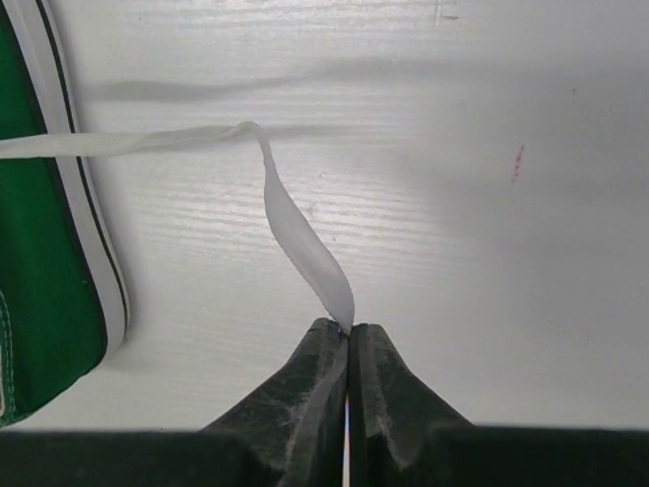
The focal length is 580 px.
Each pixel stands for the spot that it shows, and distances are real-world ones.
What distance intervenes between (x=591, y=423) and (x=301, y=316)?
154 mm

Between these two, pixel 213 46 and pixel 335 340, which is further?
pixel 213 46

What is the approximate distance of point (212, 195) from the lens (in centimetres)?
27.8

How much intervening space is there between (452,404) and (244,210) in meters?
0.143

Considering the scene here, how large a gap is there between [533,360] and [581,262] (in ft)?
0.178

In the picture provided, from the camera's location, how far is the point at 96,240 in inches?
11.16

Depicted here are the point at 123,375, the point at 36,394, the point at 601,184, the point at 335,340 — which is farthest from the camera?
the point at 123,375

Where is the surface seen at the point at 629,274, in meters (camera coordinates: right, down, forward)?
(0.137, 0.014, 0.249)

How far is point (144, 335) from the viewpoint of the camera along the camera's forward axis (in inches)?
12.29

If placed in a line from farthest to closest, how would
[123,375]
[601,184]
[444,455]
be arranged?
[123,375] → [601,184] → [444,455]

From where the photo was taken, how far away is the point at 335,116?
0.255m

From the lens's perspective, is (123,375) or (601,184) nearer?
(601,184)

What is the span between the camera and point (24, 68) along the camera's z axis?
252mm

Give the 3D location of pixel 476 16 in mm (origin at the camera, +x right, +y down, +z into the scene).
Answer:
(62, -91, 231)

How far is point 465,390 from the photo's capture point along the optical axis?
11.19 inches

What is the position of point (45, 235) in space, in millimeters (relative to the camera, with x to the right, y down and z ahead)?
(-124, -3, 264)

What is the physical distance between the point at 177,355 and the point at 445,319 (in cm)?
14.4

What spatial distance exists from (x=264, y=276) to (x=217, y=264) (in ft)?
0.080

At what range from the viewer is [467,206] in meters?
0.255

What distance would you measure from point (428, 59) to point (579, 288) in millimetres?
123

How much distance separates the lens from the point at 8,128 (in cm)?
25.2

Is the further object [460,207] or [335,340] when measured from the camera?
[460,207]

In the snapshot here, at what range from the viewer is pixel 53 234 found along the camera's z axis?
0.266 meters
